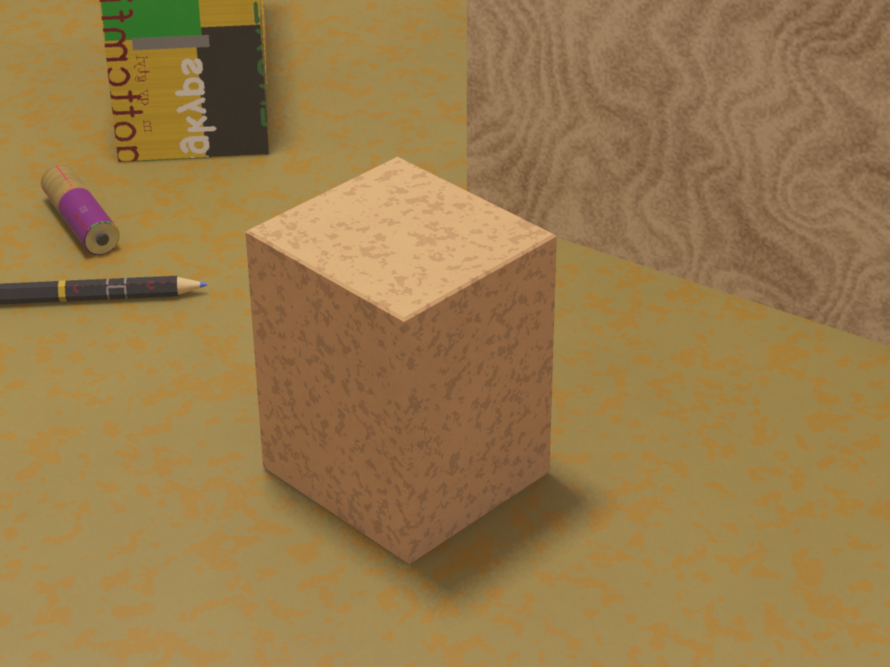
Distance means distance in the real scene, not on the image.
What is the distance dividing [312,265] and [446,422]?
0.201 ft

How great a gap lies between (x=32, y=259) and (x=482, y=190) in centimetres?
17.3

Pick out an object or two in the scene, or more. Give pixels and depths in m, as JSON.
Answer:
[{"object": "box", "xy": [403, 353], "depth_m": 0.553}]

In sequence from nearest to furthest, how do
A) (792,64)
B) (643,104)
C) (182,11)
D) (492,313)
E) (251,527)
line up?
(492,313)
(251,527)
(792,64)
(643,104)
(182,11)

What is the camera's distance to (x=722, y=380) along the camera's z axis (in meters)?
0.68

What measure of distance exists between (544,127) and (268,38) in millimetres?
211

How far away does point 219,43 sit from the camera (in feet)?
2.54

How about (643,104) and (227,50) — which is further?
(227,50)

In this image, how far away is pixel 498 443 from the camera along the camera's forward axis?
1.986 feet

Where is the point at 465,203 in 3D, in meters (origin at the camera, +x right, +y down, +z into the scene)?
(0.006, -0.040, 0.597)

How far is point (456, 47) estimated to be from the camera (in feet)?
2.91

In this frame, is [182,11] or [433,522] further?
[182,11]

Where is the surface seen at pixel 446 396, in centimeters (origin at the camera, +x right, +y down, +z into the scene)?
(0.0, 1.8, 57.5)

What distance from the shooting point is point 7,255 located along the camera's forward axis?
0.74m

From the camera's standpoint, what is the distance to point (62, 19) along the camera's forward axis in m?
0.91

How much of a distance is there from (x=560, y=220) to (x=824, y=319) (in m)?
0.11

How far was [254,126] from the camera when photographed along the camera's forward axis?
79.8cm

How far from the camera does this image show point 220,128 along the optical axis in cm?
79.7
